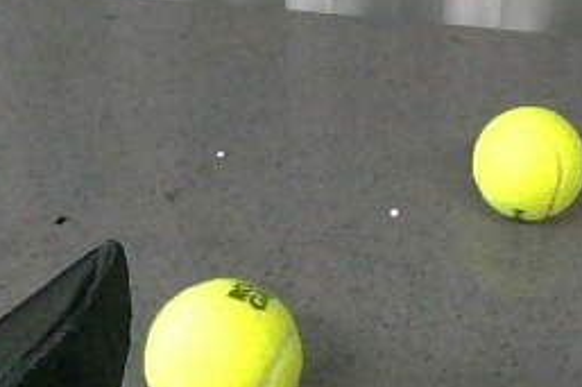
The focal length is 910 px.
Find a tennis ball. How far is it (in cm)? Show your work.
Location: (225, 351)
Opposite edges: (146, 357), (302, 357)
Size in the image = 302 − 146 = 156 px
Actual size ≈ 6.6 cm
Distance = focal length × actual size ÷ size in the image = 910 × 6.6 ÷ 156 = 38.5 cm
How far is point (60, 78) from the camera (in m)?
0.647
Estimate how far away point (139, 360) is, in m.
0.432
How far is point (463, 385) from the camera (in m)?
0.432
